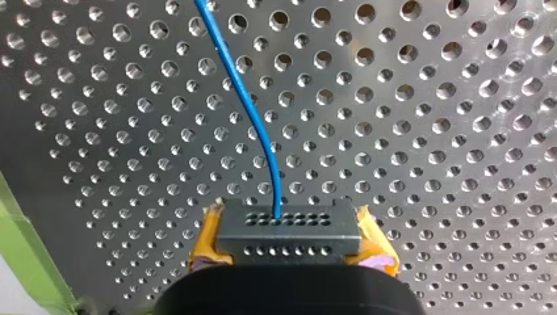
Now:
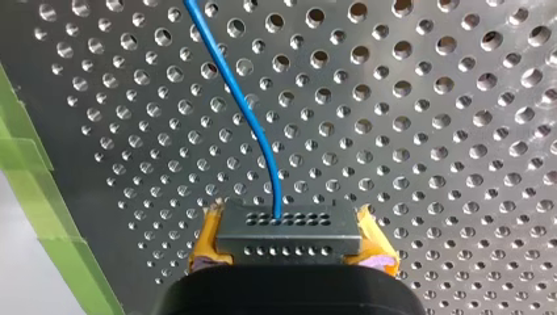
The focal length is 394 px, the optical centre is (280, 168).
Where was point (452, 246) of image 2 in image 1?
[443, 248]
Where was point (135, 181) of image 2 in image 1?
[122, 179]
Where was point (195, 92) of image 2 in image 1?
[190, 88]
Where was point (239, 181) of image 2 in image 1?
[233, 181]
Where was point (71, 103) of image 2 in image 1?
[55, 95]
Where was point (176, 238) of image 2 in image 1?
[163, 237]
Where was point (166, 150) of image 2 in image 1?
[156, 147]
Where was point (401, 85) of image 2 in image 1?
[404, 89]
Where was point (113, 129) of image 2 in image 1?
[100, 124]
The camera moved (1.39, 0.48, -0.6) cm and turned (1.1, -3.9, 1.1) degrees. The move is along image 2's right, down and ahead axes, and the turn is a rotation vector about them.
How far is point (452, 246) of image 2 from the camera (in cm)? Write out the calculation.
Match in image 1: (443, 248)
Lens distortion: small
Corrected for the turn = (443, 248) rotated by (-1.1, 3.9, -1.1) degrees = (478, 255)
Shift in x = 478 - 452 = 26 px
Pixels from centre = 478 - 280 = 198 px
Depth = (focal length * move right - pixels from centre * move ahead) / shift = (394 * 1.39 - 198 * (-0.6)) / 26 = (547.66 - (-118.8)) / 26 = 666.46 / 26 = 25.6 cm
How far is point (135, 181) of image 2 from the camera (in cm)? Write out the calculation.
Match in image 1: (122, 179)
Lens distortion: small
Corrected for the turn = (122, 179) rotated by (-1.1, 3.9, -1.1) degrees = (153, 189)
Shift in x = 153 - 135 = 18 px
Pixels from centre = 153 - 280 = -127 px
Depth = (focal length * move right - pixels from centre * move ahead) / shift = (394 * 1.39 - (-127) * (-0.6)) / 18 = (547.66 - 76.2) / 18 = 471.46 / 18 = 26.2 cm
